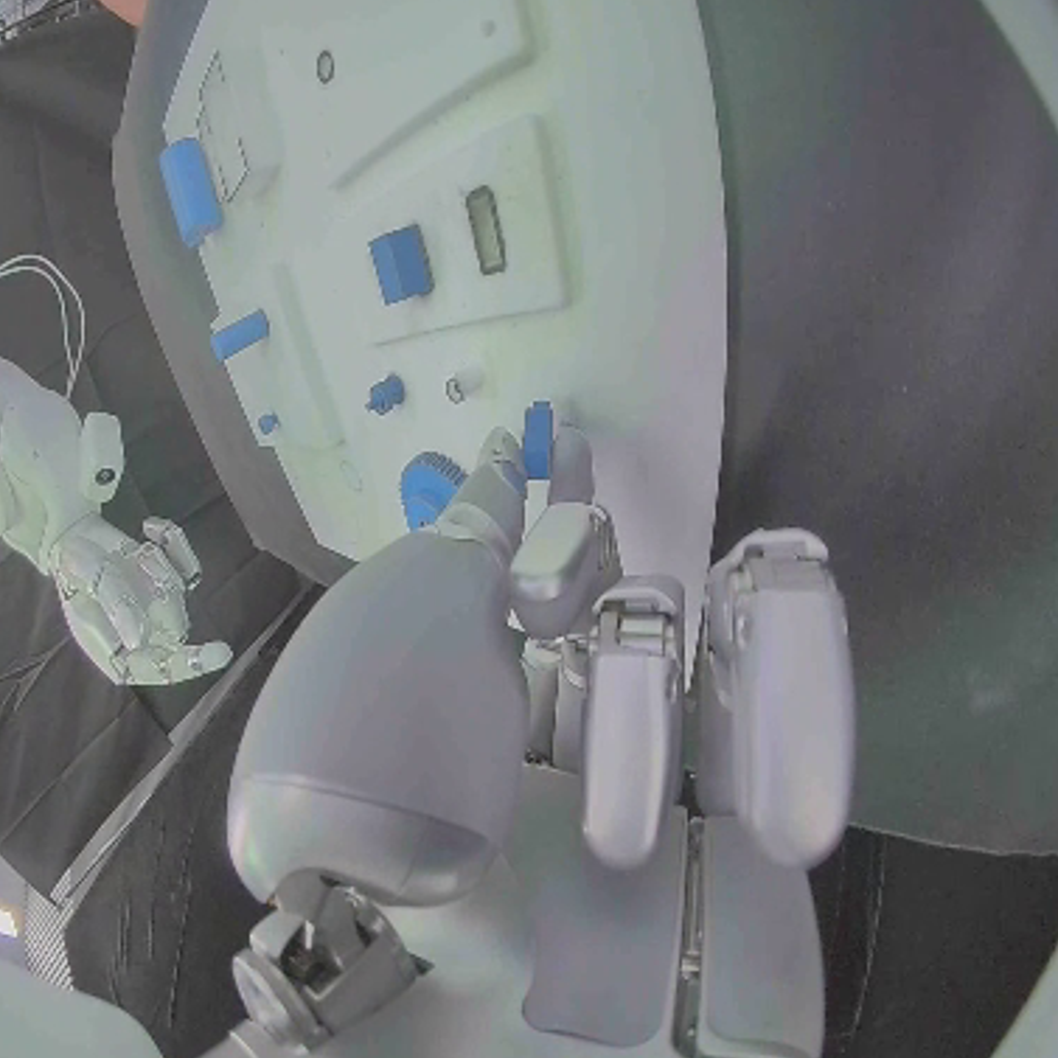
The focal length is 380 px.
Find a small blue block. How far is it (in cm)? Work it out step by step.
Location: (402, 259)
Opposite edges: (394, 233), (409, 295)
Apparent size = √((409 - 394)² + (295 - 233)²) = 64 px
Real size ≈ 2.1 cm
Distance from the camera = focal length × real size / apparent size = 380 × 2.1 / 64 = 12.5 cm
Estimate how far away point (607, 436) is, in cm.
14.0
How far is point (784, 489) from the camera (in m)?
0.112
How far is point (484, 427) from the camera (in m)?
0.175
